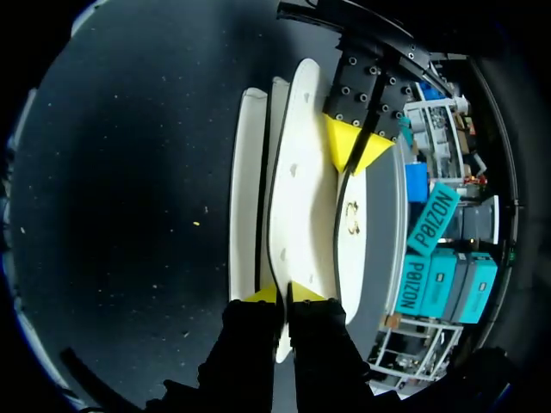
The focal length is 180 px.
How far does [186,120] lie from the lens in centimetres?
8.8

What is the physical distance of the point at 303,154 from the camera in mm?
109

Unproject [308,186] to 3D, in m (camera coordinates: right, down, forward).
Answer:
(0.015, -0.018, 0.117)

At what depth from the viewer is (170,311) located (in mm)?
82

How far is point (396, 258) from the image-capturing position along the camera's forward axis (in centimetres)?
78.8

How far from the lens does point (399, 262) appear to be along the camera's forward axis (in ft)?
2.556

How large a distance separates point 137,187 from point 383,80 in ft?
0.560

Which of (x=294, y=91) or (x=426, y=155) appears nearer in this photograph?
(x=294, y=91)

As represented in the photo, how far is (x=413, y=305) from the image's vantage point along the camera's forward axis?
2.380ft

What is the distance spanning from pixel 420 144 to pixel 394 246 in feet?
7.778

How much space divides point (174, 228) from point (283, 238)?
0.063 m

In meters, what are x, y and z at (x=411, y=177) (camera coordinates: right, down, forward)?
(0.608, -0.177, 0.717)

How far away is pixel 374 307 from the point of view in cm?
38.0

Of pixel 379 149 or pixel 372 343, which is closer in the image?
pixel 379 149

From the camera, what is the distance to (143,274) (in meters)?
0.073

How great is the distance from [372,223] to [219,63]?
32.7cm

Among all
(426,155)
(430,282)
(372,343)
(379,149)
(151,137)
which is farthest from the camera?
(426,155)

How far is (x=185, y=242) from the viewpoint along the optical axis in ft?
0.304

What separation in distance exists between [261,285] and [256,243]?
29mm

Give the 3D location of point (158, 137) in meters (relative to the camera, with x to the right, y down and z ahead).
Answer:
(-0.071, -0.043, 0.078)

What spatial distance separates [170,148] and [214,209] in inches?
1.83

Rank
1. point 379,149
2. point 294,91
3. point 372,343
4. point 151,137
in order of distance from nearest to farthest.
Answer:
point 151,137, point 294,91, point 379,149, point 372,343

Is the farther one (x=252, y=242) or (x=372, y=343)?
(x=372, y=343)
